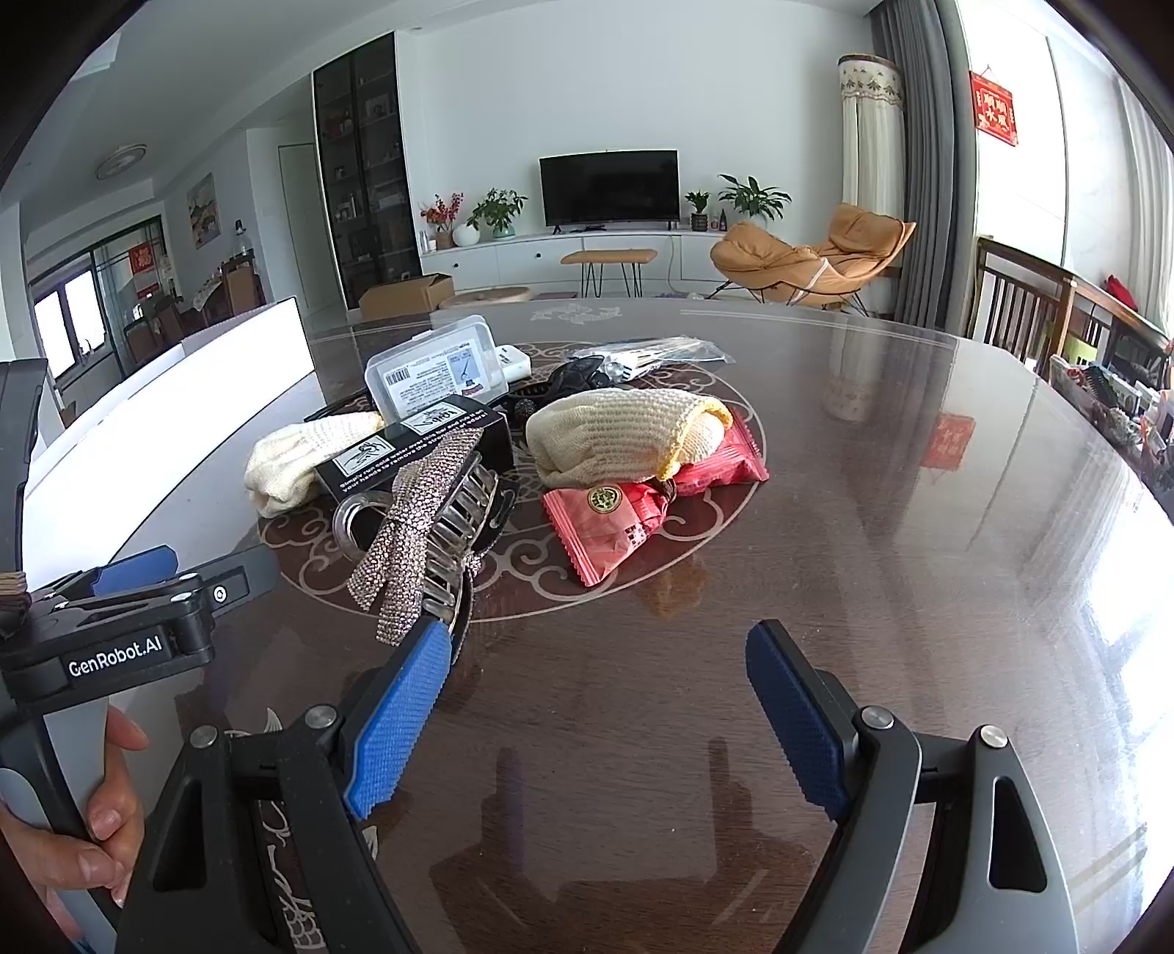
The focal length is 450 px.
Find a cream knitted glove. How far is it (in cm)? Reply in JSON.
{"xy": [588, 439], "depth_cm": 20.0}
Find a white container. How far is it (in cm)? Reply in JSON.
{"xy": [454, 359], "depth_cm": 27.7}
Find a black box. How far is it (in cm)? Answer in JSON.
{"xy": [368, 465], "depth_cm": 21.0}
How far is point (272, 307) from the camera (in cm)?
37.9
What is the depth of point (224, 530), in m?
0.23
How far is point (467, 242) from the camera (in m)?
2.65
